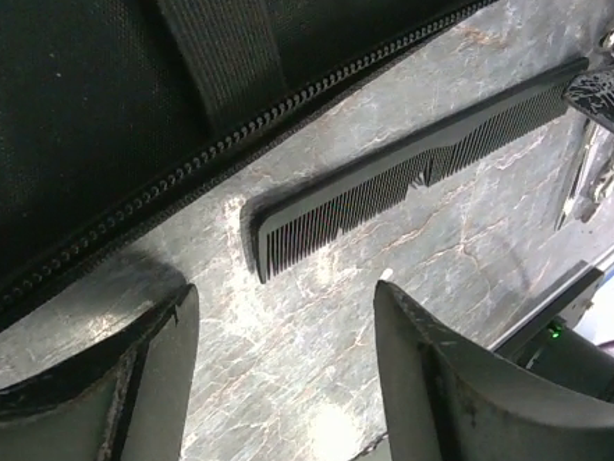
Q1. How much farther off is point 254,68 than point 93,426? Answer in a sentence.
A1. It's 0.034m deeper.

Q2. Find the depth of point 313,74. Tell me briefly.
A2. Looks like 0.111m.

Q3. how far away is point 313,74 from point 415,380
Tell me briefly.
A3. Approximately 0.062m.

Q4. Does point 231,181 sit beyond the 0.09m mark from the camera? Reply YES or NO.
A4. YES

